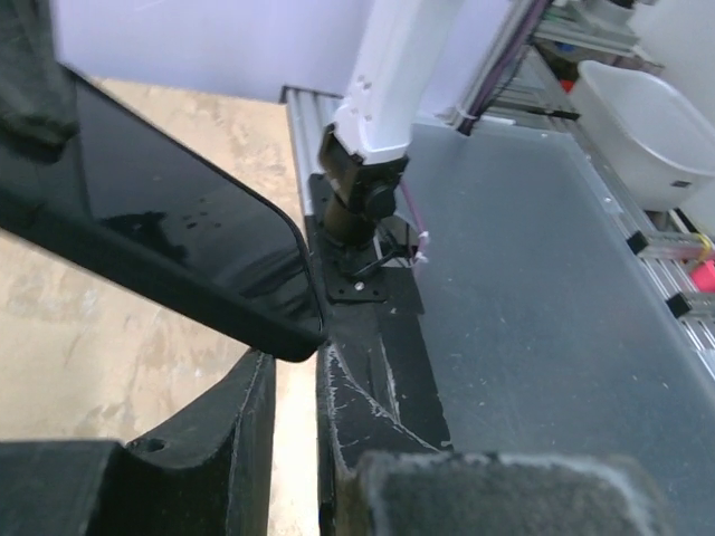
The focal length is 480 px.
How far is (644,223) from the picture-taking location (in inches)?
31.74

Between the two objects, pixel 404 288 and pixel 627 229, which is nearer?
pixel 404 288

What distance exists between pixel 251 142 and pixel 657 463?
616 millimetres

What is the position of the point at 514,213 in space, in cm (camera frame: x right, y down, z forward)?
(23.0, -8.0, 73.0)

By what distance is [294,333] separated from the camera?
12.8 cm

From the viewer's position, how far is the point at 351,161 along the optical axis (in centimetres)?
46.2

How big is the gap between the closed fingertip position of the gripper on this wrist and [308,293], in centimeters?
1.8

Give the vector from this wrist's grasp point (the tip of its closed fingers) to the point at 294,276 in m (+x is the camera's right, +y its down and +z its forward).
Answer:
(-0.001, -0.023, 0.003)

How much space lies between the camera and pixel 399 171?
48.3cm

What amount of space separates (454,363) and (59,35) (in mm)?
652

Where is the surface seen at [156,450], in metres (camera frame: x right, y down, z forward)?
(-0.029, 0.027, 0.068)

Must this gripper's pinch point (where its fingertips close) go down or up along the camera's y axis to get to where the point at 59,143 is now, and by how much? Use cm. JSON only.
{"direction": "up", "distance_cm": 5.5}

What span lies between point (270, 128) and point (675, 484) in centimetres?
64.8

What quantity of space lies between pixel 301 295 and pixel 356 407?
0.057 metres

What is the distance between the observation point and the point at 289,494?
39.4cm

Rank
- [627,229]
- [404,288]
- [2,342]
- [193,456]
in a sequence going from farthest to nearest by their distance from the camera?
[627,229]
[404,288]
[2,342]
[193,456]

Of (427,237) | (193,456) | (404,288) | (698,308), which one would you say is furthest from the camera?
(698,308)

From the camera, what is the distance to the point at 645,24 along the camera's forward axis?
1342 mm

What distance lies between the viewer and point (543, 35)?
3.946ft

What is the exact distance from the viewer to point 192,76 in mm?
693

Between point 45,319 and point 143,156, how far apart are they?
36.6 cm

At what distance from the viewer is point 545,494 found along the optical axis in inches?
1.28

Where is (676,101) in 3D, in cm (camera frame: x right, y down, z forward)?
(73.2, -38.5, 115.7)

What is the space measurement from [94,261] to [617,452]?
0.571 metres

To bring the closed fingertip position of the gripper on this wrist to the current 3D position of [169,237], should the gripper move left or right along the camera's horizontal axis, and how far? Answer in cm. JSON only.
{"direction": "left", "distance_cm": 2.7}

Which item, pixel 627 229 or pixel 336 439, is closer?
pixel 336 439

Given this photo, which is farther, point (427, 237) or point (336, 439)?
point (427, 237)
